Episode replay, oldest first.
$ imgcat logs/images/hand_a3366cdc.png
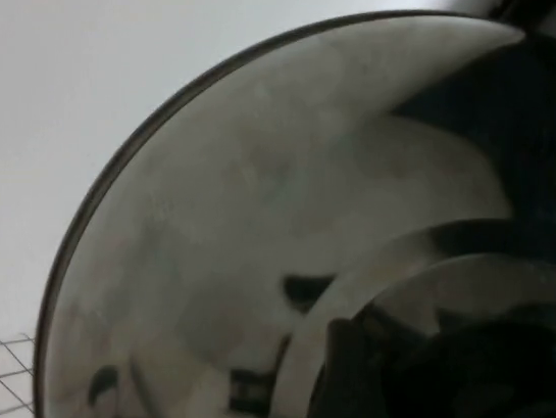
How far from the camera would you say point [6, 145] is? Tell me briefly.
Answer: It's roughly 39.7cm from the lens.
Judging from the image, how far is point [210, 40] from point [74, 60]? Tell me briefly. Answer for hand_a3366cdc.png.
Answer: 14.6cm
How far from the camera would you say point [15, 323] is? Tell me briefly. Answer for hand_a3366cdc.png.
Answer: It's about 58.4cm away.
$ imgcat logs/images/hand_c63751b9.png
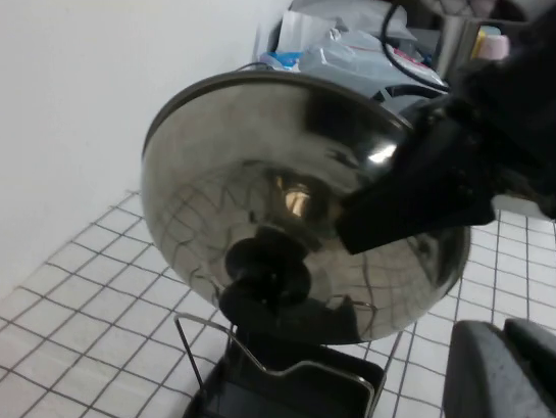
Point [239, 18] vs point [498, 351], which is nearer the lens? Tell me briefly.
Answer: Point [498, 351] is closest.
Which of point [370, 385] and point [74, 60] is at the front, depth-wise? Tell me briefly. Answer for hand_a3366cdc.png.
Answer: Point [370, 385], I think.
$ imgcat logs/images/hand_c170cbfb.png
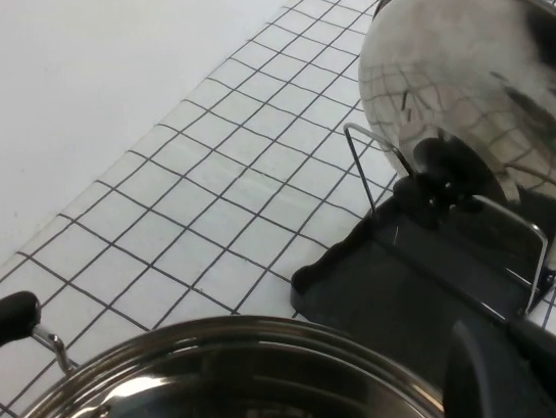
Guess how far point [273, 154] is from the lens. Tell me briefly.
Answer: Approximately 64.5cm.
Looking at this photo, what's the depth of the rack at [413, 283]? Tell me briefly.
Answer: Looks like 52.4cm.
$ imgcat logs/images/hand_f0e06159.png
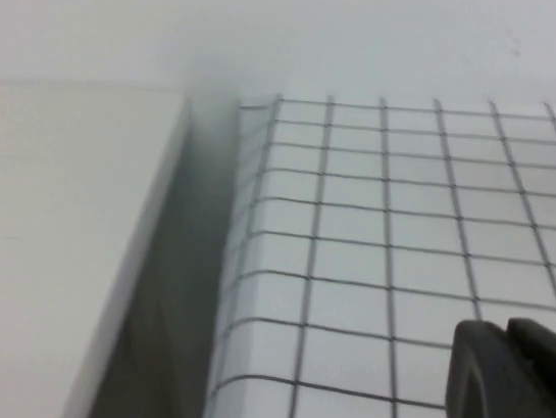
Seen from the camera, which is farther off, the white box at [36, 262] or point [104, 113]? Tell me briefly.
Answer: Point [104, 113] sits farther back.
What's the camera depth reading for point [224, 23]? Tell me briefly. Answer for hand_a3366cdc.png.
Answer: I'd estimate 51.2cm.
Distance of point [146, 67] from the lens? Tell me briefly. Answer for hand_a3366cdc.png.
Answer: The depth is 46.5cm.
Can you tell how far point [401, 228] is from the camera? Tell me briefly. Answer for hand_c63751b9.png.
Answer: Somewhere near 28.9cm.
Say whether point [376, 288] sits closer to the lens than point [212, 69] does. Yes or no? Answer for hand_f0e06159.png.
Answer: Yes.
